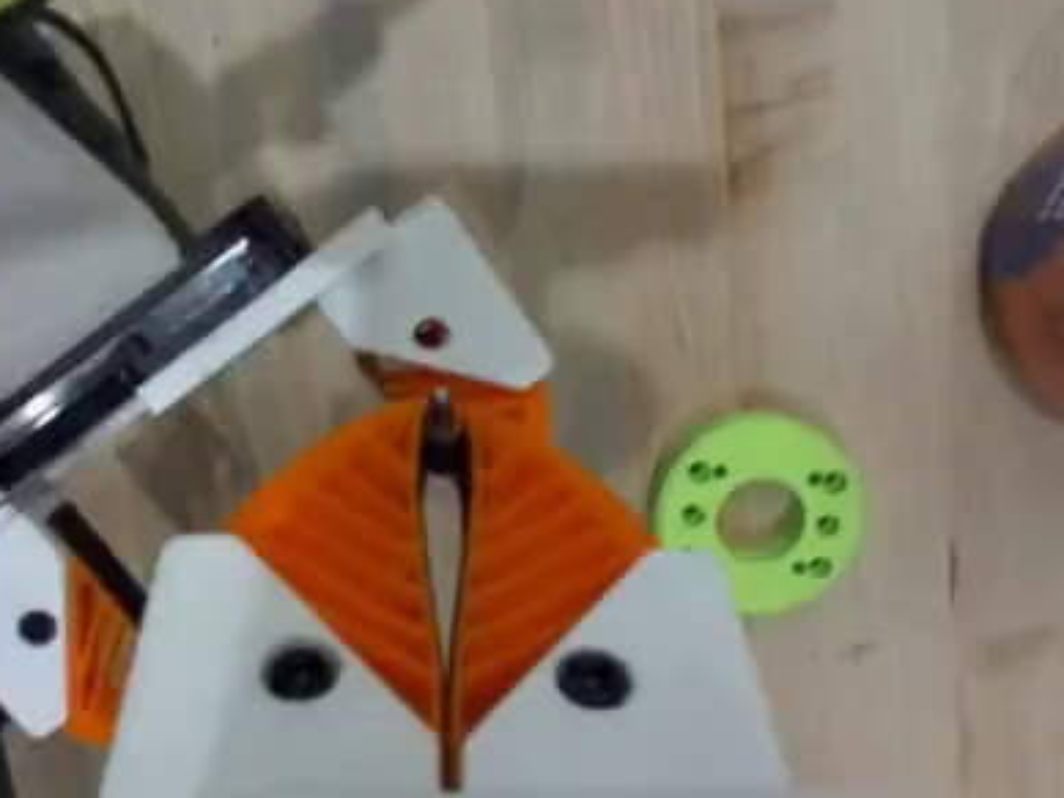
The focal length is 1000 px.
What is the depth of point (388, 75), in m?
0.423
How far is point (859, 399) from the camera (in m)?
0.439
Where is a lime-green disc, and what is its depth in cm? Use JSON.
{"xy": [750, 448], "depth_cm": 42.7}
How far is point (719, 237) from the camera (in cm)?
42.9
